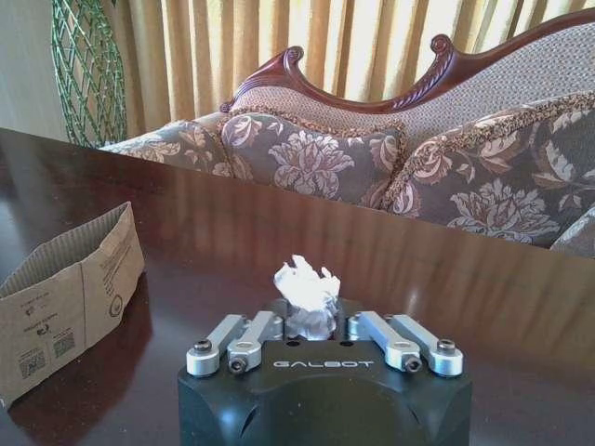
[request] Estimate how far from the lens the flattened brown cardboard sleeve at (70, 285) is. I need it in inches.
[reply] approximately 6.9 inches
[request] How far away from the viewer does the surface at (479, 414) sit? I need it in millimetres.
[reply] approximately 180 millimetres
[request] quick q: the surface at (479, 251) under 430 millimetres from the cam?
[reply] yes
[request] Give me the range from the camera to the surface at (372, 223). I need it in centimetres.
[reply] approximately 34.7 centimetres
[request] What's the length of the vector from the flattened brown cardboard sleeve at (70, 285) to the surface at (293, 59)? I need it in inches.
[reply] approximately 59.4 inches
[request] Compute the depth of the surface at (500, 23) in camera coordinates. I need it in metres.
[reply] approximately 1.589 metres
